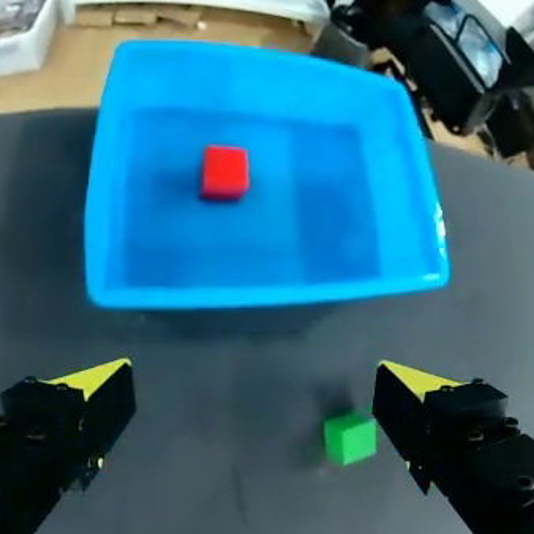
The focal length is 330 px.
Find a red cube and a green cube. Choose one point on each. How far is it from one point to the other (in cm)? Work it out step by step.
Red cube: pixel (223, 172), depth ≈ 21.7 cm
Green cube: pixel (353, 436), depth ≈ 20.5 cm
Gap across the image ≈ 20.8 cm
Depth gap = 21.7 − 20.5 = 1.2 cm
Distance = √(gap across the image² + depth gap²) = √(20.8² + 1.2²) = 20.8 cm
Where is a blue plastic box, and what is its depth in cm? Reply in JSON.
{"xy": [130, 251], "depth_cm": 21.8}
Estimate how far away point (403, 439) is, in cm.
7.1
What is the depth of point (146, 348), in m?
0.208
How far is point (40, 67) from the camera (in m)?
0.954
